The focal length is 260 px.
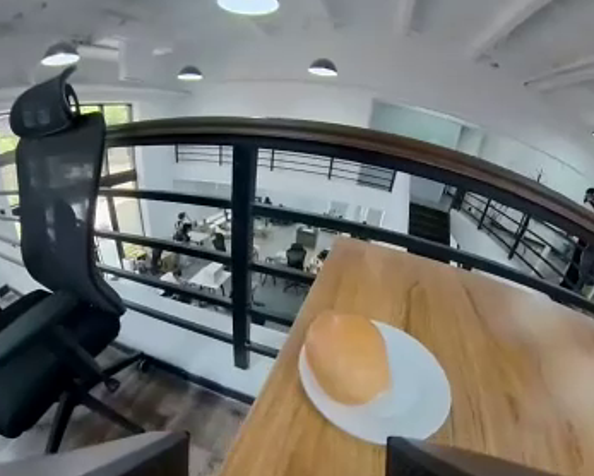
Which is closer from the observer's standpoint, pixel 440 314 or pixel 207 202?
pixel 440 314

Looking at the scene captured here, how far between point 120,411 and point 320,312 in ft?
3.35

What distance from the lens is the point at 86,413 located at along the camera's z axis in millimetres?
700

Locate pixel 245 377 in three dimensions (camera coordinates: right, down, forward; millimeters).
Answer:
(-211, 559, 927)

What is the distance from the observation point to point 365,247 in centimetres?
55.8

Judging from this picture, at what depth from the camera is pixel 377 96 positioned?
17.154 ft

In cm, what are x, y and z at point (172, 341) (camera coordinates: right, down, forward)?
(-58.5, 45.6, 104.8)

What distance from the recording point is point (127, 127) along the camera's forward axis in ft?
2.45

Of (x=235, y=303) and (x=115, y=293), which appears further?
(x=235, y=303)

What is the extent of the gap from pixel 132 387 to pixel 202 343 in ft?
1.23

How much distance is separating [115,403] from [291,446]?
1.09m

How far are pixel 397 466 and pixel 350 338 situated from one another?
15.9 cm

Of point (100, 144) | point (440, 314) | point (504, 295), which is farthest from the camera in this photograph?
point (100, 144)

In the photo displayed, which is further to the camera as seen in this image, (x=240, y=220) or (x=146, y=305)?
(x=146, y=305)

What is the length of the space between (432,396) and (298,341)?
151 millimetres

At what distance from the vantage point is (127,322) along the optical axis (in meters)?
1.13

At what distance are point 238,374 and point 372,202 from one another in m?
5.11

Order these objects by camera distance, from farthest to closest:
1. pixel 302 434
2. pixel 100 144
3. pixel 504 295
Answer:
pixel 100 144
pixel 504 295
pixel 302 434

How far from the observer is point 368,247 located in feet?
1.84

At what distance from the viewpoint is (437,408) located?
18.7cm

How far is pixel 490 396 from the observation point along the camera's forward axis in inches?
8.38

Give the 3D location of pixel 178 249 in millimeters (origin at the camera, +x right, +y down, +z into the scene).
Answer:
(-434, 27, 910)

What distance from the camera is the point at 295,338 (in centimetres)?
27.5
